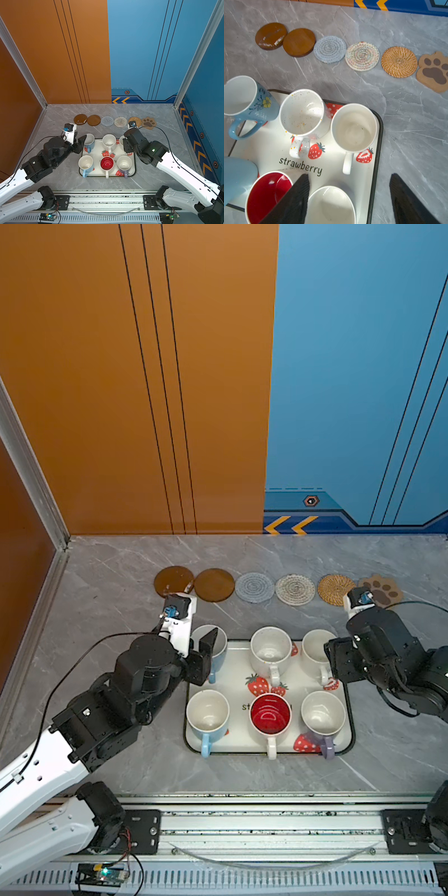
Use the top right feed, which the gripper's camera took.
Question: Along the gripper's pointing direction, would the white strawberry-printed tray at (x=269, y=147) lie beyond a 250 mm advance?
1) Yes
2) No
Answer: 2)

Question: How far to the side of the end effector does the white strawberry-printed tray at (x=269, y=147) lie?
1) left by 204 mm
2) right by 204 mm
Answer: 1)

